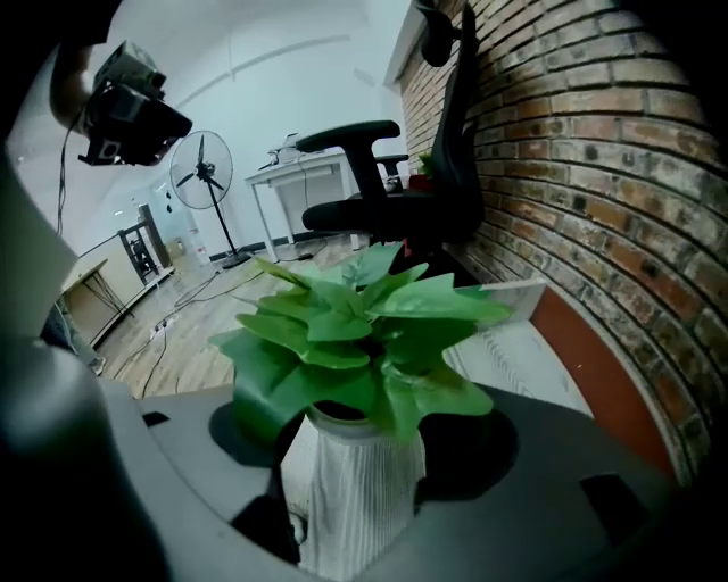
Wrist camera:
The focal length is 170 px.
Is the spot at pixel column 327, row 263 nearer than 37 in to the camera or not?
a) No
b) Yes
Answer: a)
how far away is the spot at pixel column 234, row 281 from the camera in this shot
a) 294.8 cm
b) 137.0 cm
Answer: b)
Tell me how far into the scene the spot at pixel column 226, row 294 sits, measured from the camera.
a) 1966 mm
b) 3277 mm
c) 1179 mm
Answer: c)
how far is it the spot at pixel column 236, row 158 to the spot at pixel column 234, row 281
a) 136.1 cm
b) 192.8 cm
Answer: a)
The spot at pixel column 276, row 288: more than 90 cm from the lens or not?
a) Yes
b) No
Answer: a)
